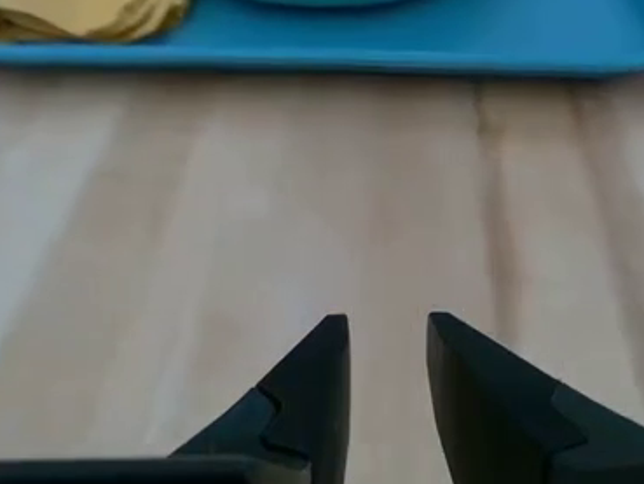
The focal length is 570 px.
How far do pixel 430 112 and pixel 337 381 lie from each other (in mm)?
237

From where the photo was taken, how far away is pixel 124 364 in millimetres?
211

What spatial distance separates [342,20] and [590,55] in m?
0.147

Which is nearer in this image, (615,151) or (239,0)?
(615,151)

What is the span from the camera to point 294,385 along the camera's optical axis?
76 millimetres

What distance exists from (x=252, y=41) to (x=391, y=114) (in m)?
0.106

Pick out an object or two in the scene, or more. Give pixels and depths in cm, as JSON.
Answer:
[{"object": "tray", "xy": [571, 21], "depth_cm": 33.7}]

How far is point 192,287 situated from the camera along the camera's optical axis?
0.231 meters

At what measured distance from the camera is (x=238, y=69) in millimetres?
311

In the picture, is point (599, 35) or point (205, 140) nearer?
point (205, 140)

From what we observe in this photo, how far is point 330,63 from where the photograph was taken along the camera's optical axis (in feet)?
0.982

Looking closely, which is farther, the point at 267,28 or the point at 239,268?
the point at 267,28

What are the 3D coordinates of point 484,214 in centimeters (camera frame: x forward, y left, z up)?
(24.8, -7.2, 1.2)

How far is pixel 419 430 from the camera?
0.622 ft

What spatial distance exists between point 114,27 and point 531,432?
0.343 meters

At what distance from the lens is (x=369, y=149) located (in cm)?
27.8

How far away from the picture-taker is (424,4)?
0.356 m

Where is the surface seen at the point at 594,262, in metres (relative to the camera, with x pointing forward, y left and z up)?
(0.229, -0.111, -0.009)
